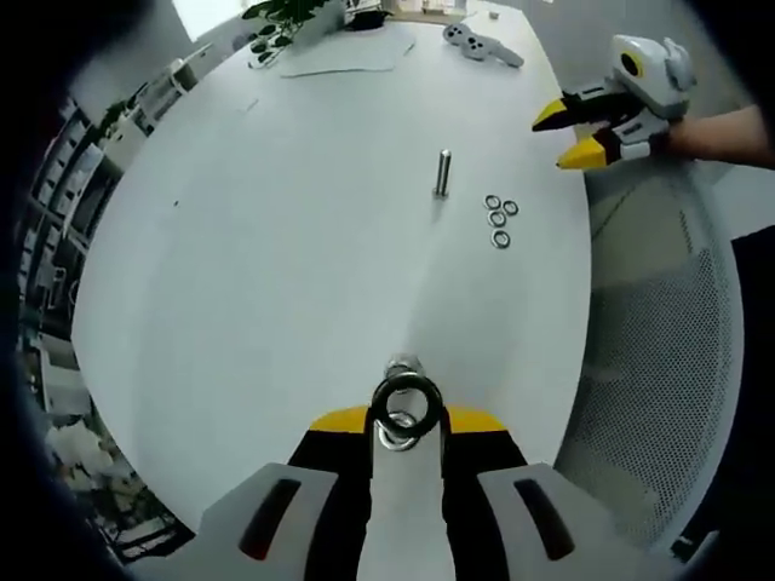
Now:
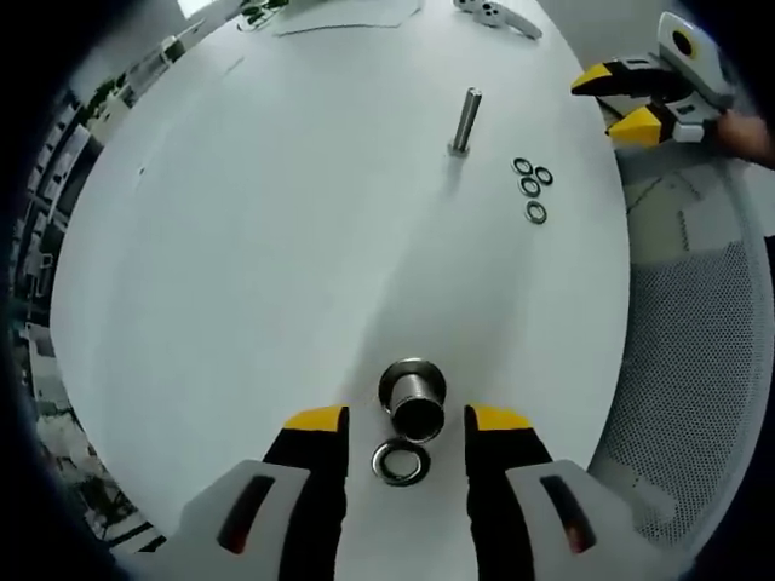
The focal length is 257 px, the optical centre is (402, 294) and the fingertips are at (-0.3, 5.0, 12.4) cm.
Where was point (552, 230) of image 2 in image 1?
[516, 253]
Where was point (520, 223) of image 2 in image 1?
[488, 250]
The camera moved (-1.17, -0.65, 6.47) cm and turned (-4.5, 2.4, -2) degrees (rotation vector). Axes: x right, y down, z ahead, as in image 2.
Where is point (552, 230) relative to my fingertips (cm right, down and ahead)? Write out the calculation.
In image 1: (516, 253)
Lens distortion: too large to triangulate
Depth ≈ 16.7 cm
Right of the camera ≈ 11.4 cm
Down from the camera ≈ -4.9 cm
Offset = (right, down, depth) − fingertips = (11.4, -4.9, 16.7) − (-0.3, 5.0, 12.4) = (11.7, -9.9, 4.3) cm
Between the fingers? no
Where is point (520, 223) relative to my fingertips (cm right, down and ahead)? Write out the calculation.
In image 1: (488, 250)
Lens distortion: too large to triangulate
Depth ≈ 16.7 cm
Right of the camera ≈ 8.5 cm
Down from the camera ≈ -5.2 cm
Offset = (right, down, depth) − fingertips = (8.5, -5.2, 16.7) − (-0.3, 5.0, 12.4) = (8.8, -10.2, 4.3) cm
Between the fingers? no
